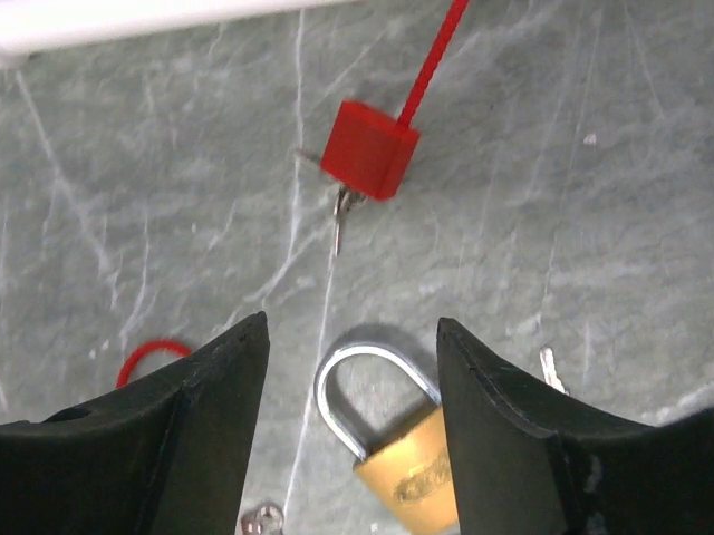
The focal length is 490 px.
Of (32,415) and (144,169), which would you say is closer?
(144,169)

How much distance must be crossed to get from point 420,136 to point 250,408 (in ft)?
0.454

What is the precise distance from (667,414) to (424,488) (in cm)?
11.6

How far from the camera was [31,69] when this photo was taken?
243mm

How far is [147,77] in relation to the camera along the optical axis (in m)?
0.231

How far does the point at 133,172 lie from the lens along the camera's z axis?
9.56 inches

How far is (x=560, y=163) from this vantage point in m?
0.203

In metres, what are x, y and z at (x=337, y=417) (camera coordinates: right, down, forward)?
(-0.010, 0.076, 0.247)

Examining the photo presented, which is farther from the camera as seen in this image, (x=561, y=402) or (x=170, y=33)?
(x=170, y=33)

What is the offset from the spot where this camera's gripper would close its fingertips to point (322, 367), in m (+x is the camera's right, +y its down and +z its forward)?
(-0.014, 0.030, 0.087)

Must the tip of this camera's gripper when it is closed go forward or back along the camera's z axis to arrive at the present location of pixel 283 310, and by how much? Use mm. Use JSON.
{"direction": "forward", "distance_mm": 92}

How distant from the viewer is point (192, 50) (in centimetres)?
22.4

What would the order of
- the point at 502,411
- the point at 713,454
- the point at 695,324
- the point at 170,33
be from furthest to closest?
the point at 170,33, the point at 695,324, the point at 502,411, the point at 713,454

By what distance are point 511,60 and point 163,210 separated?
17.7cm

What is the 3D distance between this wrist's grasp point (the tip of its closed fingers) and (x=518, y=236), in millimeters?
102

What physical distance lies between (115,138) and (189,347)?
111 mm

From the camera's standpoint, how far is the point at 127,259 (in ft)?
0.830

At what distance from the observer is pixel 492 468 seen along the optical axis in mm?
78

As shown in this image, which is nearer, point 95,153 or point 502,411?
point 502,411

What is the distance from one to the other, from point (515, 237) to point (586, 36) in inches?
3.39

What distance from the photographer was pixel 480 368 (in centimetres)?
9.8

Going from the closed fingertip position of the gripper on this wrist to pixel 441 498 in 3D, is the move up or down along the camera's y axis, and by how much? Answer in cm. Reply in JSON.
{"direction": "down", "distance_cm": 9.1}

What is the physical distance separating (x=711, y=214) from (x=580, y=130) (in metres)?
0.064

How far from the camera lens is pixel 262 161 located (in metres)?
0.228

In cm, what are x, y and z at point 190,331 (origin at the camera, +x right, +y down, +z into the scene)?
(-8.7, 3.3, 25.4)

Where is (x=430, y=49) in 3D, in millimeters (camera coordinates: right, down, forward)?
(31, -92, 203)

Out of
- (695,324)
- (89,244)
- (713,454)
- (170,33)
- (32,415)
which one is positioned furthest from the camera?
(32,415)
